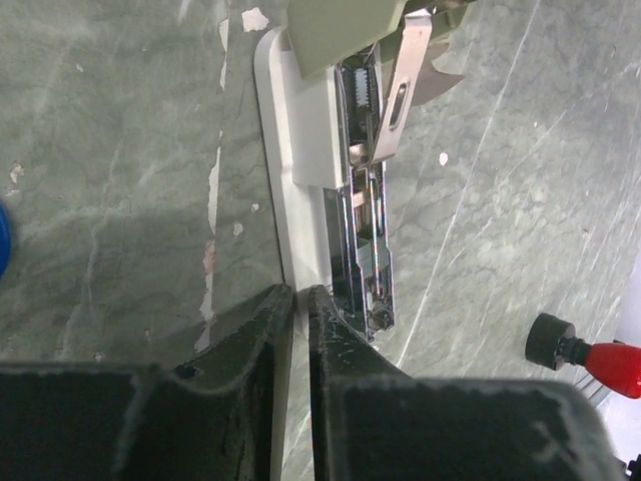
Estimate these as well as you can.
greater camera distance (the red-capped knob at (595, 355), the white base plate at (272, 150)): red-capped knob
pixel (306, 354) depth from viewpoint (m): 0.168
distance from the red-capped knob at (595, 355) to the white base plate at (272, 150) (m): 0.301
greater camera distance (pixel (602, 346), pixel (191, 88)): pixel (602, 346)
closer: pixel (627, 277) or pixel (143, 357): pixel (143, 357)
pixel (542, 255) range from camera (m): 0.316
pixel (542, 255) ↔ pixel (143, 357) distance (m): 0.289
